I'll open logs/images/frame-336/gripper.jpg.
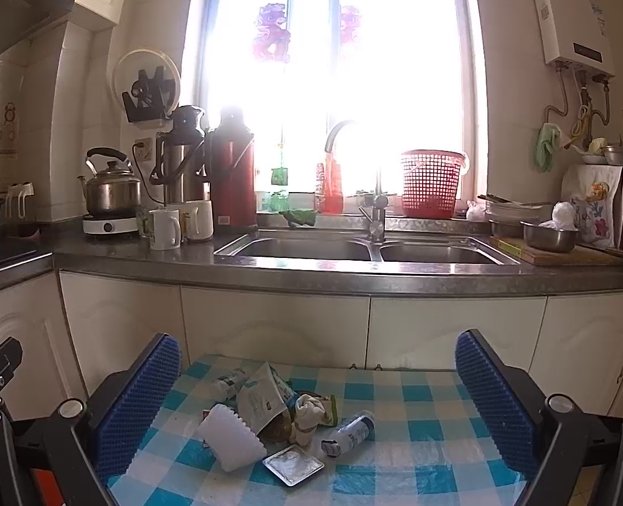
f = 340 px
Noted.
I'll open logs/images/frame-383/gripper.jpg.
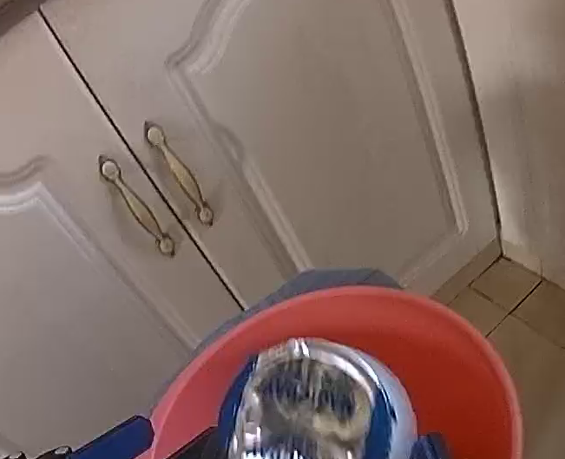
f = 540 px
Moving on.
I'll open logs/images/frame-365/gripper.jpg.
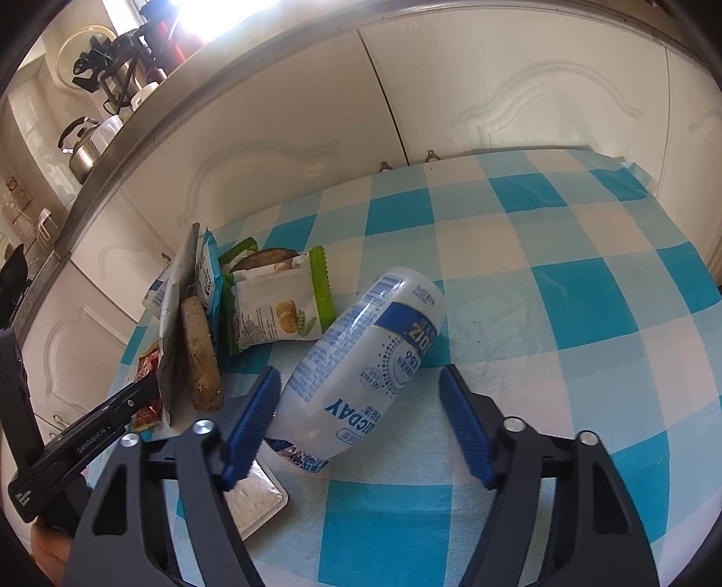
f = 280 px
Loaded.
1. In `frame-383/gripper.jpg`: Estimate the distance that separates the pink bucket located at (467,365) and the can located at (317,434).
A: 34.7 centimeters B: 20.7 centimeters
B
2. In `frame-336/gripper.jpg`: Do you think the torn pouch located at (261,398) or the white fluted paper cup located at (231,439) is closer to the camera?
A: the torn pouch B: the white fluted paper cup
B
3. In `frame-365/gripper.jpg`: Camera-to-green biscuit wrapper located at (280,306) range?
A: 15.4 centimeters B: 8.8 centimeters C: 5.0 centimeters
A
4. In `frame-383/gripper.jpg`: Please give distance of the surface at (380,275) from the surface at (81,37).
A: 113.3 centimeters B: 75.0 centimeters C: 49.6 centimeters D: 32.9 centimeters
D
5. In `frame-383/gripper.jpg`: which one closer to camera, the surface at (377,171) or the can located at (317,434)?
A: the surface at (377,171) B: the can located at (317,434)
B
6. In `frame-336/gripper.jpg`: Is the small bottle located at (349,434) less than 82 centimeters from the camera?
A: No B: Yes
B
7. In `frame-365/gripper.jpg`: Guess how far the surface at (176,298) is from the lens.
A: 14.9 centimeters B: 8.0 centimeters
A
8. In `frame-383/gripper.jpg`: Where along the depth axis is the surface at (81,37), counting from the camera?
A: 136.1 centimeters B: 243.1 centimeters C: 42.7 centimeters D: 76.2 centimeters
C
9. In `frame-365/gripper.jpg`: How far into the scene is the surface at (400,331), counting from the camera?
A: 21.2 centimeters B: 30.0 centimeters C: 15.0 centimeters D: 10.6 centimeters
D
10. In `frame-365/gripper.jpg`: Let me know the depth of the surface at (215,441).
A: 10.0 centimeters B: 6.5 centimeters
B
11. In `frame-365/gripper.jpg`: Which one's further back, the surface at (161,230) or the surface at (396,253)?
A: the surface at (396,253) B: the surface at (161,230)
B
